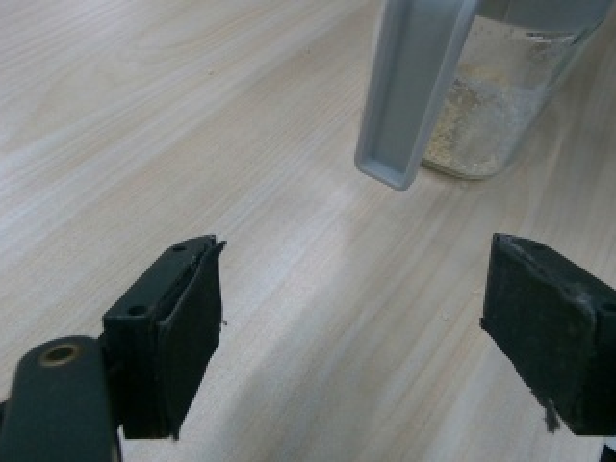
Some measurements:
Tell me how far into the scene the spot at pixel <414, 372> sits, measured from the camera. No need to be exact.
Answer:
13 centimeters
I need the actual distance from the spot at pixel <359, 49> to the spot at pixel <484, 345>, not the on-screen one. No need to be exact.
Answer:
17 centimeters
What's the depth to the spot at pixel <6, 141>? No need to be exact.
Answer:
18 centimeters
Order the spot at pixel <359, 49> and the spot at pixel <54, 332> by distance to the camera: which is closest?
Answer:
The spot at pixel <54, 332>
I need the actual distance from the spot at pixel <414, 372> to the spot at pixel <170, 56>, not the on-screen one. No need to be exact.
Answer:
20 centimeters
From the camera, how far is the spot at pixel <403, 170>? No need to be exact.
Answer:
14 centimeters
